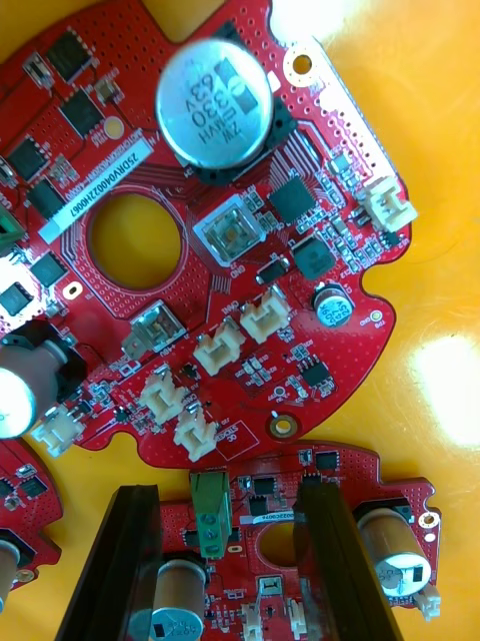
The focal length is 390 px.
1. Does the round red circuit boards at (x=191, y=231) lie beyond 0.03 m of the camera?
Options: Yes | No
Yes
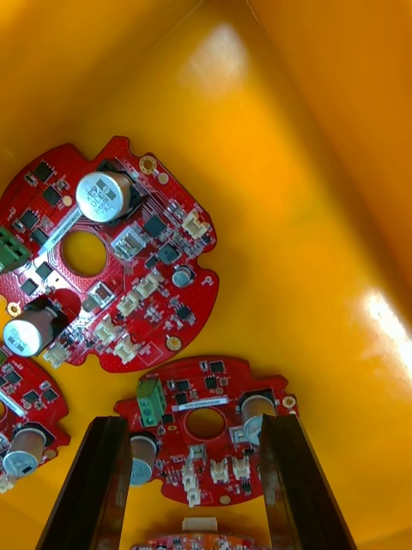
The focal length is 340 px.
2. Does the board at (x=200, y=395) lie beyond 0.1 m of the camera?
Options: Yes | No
Yes
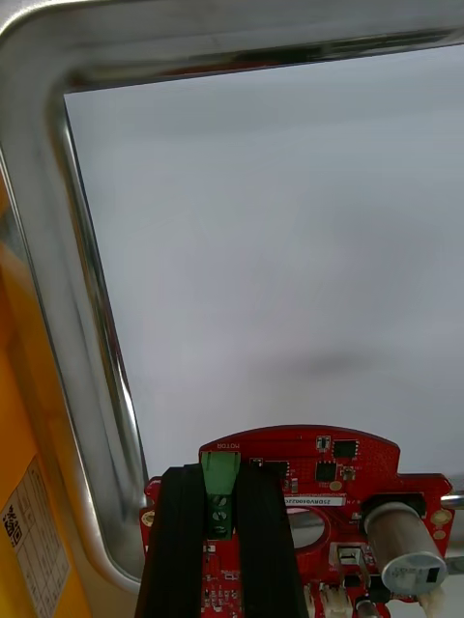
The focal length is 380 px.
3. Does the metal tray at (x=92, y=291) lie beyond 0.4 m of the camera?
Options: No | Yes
No
